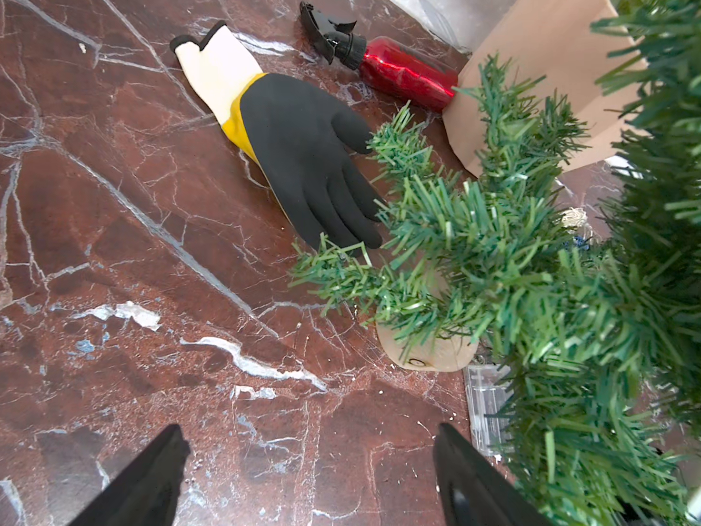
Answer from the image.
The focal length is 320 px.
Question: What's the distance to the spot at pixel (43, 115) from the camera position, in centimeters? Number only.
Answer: 21.3

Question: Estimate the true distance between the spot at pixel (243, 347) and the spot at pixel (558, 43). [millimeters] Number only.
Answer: 358

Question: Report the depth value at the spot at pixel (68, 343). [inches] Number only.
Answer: 7.6

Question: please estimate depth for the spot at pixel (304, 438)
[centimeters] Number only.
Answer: 26.0

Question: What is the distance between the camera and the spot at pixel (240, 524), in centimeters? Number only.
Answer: 22.4

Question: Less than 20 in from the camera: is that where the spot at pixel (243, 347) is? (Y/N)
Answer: Y.

